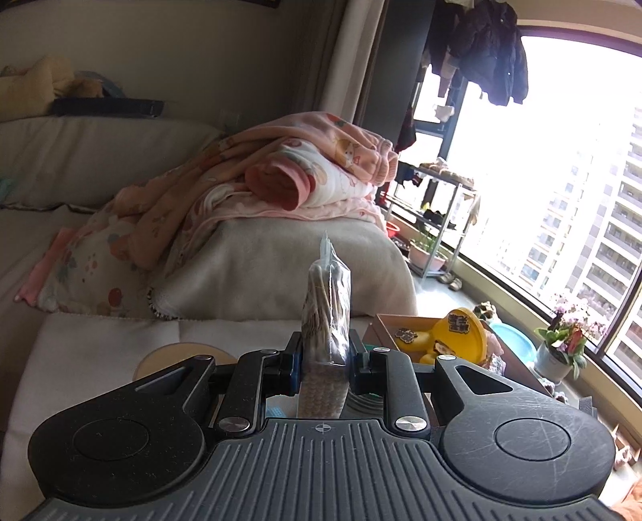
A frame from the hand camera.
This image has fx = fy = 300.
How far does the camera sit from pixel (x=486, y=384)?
0.073 meters
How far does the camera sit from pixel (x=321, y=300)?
0.134 meters
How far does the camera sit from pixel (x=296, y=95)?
0.767 meters
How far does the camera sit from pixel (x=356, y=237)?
0.391 meters
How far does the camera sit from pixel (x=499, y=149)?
2.013 meters
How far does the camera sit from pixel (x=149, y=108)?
0.660 meters
